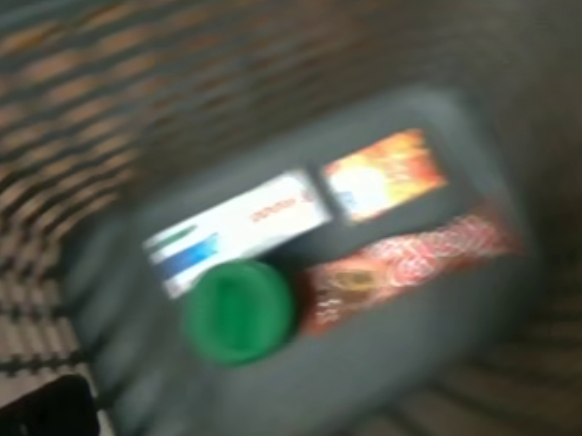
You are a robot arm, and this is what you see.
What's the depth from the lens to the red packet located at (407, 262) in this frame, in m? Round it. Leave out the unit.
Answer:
0.46
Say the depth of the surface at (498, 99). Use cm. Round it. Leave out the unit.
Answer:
44
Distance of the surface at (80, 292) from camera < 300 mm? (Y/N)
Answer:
N
